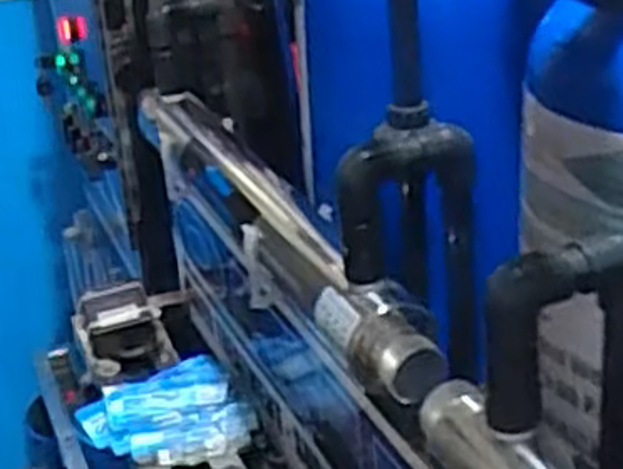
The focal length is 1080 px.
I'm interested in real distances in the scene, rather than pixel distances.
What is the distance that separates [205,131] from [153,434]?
0.289m

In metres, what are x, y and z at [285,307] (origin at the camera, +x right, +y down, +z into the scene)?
(-0.020, 0.057, 0.849)

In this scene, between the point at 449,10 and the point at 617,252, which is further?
the point at 449,10

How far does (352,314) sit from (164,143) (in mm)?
422

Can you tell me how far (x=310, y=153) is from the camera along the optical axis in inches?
39.09

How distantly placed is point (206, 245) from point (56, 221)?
0.610 metres

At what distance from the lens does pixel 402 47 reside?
2.617ft

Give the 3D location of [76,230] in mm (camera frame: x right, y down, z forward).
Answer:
(-324, -6, 1517)

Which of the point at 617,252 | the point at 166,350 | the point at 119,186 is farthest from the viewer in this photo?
the point at 119,186

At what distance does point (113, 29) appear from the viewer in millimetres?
1288

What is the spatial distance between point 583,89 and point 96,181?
985 millimetres

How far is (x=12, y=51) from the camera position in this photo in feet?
4.990

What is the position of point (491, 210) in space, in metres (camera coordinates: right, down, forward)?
(0.171, -0.023, 1.014)

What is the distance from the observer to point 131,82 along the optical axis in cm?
125.3

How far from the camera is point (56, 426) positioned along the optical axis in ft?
5.386

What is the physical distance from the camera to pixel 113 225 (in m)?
1.510

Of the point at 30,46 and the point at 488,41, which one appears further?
the point at 30,46

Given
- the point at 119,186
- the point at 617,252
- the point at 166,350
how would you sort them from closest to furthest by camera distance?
the point at 617,252
the point at 166,350
the point at 119,186

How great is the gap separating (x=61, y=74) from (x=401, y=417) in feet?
3.101

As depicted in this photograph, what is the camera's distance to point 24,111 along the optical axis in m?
1.573

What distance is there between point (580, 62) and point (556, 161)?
0.055 metres

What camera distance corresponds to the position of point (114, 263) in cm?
155.4

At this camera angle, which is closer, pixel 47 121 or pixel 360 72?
pixel 360 72
